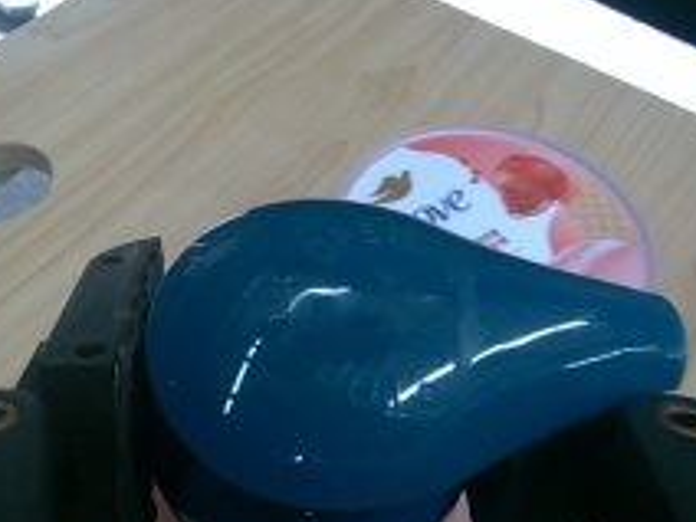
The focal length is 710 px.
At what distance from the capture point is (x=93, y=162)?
1.052 feet

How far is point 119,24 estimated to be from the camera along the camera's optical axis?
1.254 ft

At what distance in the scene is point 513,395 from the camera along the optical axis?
0.077 m

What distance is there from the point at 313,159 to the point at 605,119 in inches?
5.73

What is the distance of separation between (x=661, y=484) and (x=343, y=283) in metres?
0.035

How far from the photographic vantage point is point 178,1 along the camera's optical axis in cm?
39.9

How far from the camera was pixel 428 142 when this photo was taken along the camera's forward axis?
0.245m

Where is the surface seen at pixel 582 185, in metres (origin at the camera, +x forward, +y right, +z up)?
(0.241, 0.073, 0.024)

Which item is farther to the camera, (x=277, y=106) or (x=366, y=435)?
(x=277, y=106)

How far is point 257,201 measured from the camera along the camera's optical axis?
31.6cm

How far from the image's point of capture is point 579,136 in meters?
0.362

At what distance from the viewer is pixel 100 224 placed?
0.299m

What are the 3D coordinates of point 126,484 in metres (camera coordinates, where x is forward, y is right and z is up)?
(0.074, -0.024, -0.024)

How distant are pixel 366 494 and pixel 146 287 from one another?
41 millimetres

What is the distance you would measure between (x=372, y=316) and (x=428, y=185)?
161mm

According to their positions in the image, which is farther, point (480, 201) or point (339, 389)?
point (480, 201)

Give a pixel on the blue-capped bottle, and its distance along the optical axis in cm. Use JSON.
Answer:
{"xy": [385, 375], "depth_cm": 7.4}

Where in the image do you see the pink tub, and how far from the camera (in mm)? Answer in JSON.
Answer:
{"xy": [520, 205], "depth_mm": 233}

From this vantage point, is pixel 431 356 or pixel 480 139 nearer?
pixel 431 356
